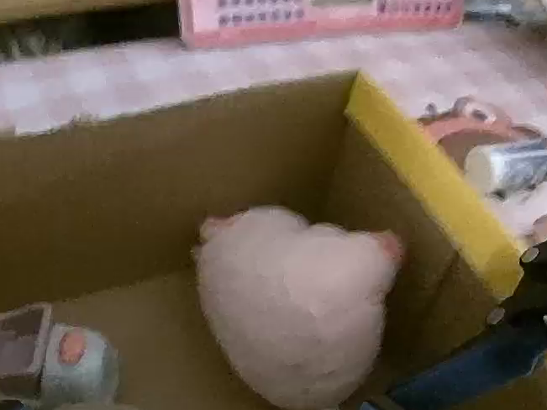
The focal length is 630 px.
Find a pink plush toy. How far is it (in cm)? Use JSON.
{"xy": [297, 308], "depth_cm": 24.8}
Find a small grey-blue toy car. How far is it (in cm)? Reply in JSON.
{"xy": [49, 354], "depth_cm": 25.7}
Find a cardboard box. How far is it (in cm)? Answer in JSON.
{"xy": [103, 215], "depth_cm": 28.6}
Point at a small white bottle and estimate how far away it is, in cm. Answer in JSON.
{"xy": [518, 165], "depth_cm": 40.4}
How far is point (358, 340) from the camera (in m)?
0.25
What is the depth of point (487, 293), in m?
0.23
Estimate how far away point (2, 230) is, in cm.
27.0
